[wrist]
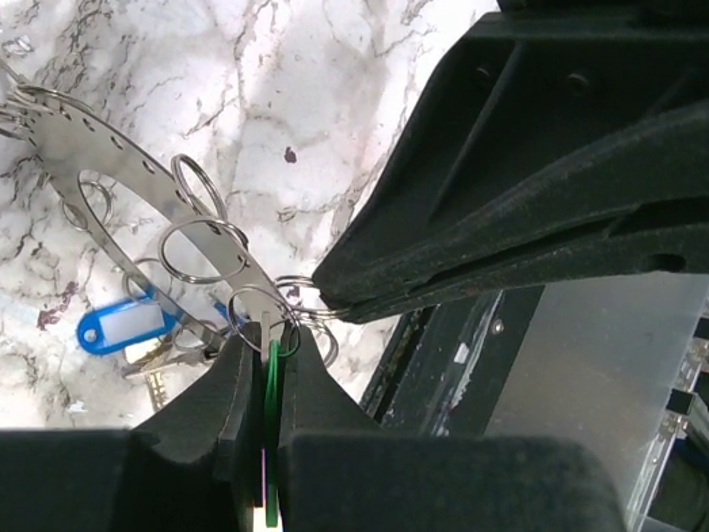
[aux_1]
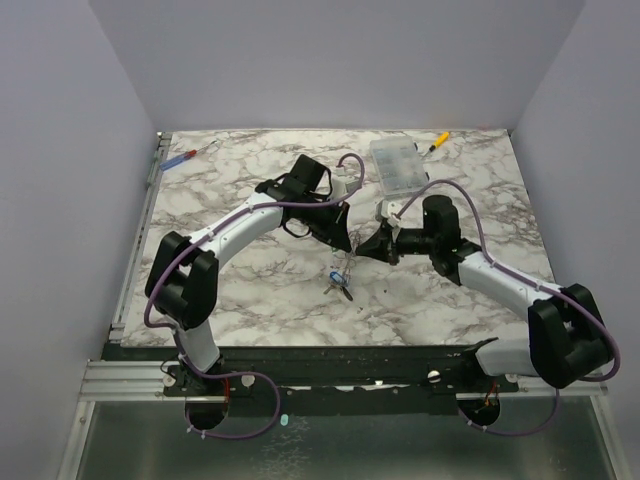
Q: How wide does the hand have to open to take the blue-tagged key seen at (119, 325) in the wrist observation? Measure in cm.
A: 2.3 centimeters
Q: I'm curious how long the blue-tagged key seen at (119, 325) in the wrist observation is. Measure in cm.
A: 4.3 centimeters
